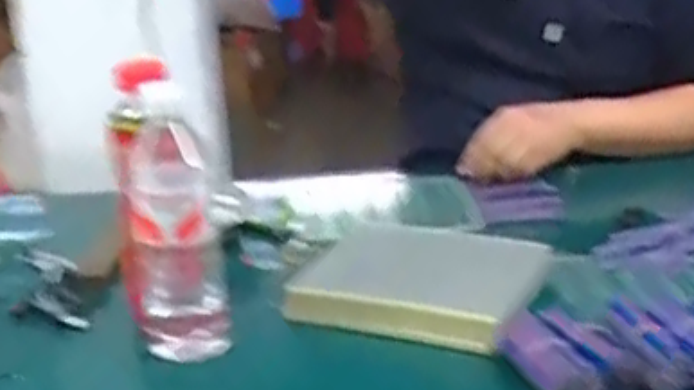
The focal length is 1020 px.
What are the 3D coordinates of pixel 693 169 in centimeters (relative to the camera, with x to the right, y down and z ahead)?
(39.3, -2.9, 115.1)

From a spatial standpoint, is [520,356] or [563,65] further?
[563,65]

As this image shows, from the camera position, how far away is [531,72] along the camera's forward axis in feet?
4.266

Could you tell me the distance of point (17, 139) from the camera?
7.324 ft

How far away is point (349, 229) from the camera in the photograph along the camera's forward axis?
1087 millimetres

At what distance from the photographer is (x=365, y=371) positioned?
858 mm

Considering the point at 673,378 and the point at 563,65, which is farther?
the point at 563,65

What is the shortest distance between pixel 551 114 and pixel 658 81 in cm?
13.6

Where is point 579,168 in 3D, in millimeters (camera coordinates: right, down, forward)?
(275, -32, 1201)

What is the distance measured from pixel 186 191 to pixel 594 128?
543 mm

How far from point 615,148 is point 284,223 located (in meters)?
0.403

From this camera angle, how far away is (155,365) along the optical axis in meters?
0.888

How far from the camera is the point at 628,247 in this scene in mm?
992

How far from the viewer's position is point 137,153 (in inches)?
31.72

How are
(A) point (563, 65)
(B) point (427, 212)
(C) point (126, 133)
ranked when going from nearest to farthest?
(C) point (126, 133) → (B) point (427, 212) → (A) point (563, 65)

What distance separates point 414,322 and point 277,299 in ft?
0.423

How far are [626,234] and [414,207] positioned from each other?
0.235 metres

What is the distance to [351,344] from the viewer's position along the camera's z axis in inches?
34.49

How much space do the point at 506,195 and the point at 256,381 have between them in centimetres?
38.5

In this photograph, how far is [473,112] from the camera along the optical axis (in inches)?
54.77

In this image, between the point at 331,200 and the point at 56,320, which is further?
the point at 331,200

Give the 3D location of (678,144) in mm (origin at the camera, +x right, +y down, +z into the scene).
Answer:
(379, -58, 1162)

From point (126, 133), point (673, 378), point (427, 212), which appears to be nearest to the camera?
point (673, 378)
